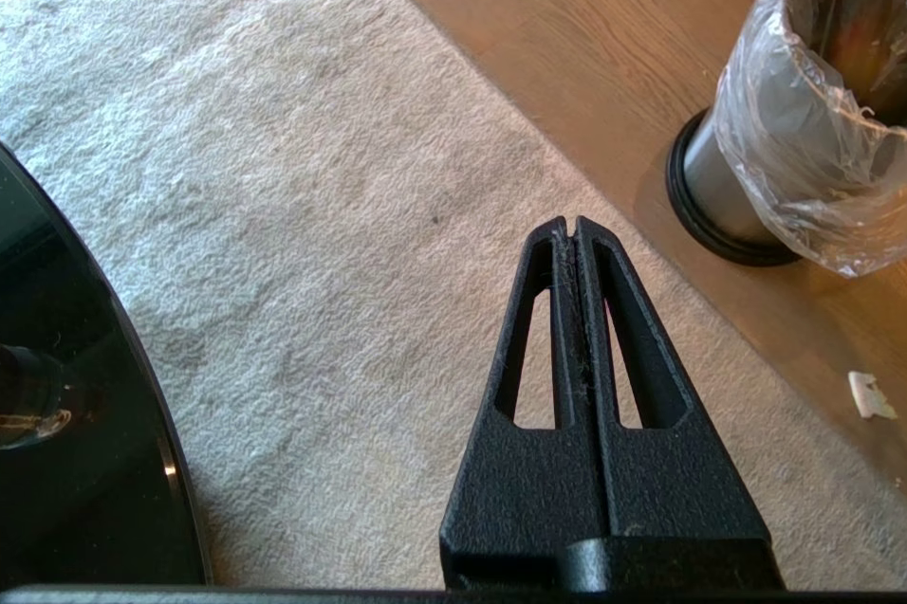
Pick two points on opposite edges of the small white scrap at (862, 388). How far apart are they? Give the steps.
Physical size ≈ 6.0 cm
Endpoints: (852, 371), (879, 416)
Size in pixels = √((879 − 852)² + (416 − 371)²) = 52 px
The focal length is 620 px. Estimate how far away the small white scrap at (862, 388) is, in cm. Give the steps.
Depth = focal length × physical size / size in pixels = 620 × 6.0 / 52 = 71.5 cm
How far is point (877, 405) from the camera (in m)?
0.741
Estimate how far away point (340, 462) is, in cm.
69.8
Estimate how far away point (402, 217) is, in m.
0.793
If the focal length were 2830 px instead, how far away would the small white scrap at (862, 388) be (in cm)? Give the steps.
Depth = focal length × physical size / size in pixels = 2830 × 6.0 / 52 = 326.5 cm
